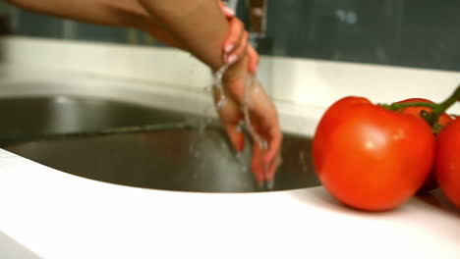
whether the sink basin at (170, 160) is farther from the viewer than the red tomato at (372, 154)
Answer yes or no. Yes.
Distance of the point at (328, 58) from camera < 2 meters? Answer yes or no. Yes.
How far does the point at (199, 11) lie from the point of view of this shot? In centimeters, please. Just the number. 70.3
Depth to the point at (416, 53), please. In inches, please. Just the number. 33.7
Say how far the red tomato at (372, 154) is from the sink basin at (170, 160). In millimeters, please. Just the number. 421
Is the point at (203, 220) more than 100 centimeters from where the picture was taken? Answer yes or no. No.
